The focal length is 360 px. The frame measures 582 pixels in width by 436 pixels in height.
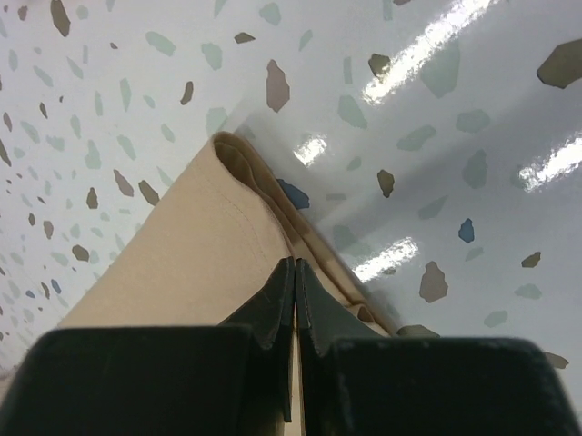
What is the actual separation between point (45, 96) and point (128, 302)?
150mm

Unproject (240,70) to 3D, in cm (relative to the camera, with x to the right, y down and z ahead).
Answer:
(-2.8, -7.4, 17.2)

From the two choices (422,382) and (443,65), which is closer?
(422,382)

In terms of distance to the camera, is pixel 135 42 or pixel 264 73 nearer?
pixel 264 73

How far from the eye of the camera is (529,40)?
0.123 meters

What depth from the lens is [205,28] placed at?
17.1 cm

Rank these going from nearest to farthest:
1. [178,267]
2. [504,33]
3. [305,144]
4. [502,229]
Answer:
[504,33]
[502,229]
[305,144]
[178,267]

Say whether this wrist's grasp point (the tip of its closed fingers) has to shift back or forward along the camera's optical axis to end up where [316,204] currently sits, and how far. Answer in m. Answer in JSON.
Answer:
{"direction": "forward", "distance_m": 0.033}

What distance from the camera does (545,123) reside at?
0.427ft

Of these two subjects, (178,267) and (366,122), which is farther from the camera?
(178,267)

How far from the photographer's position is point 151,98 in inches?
7.90

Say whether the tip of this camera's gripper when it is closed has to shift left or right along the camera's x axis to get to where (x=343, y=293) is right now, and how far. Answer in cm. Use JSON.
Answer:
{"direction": "right", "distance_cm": 2.6}

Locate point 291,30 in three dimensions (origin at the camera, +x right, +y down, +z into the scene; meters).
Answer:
(-0.003, -0.084, 0.155)

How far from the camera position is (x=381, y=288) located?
185mm

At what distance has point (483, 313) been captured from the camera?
16.7 centimetres

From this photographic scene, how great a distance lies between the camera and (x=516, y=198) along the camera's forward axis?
5.65 inches

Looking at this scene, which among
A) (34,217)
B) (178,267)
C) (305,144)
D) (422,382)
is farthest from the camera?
(34,217)

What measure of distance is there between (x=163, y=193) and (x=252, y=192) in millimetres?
93

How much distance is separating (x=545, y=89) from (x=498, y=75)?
0.053 feet

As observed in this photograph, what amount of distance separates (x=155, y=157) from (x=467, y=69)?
0.569 feet

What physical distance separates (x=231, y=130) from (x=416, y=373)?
0.569 feet

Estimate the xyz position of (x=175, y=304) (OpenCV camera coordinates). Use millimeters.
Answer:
(-74, 49, 214)

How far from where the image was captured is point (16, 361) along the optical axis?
44.9cm

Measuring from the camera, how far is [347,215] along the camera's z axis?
178 millimetres

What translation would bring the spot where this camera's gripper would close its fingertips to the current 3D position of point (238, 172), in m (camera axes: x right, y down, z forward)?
(-0.025, -0.041, 0.011)

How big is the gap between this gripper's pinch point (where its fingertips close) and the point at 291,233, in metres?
0.025

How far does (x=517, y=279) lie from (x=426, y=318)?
1.84 inches
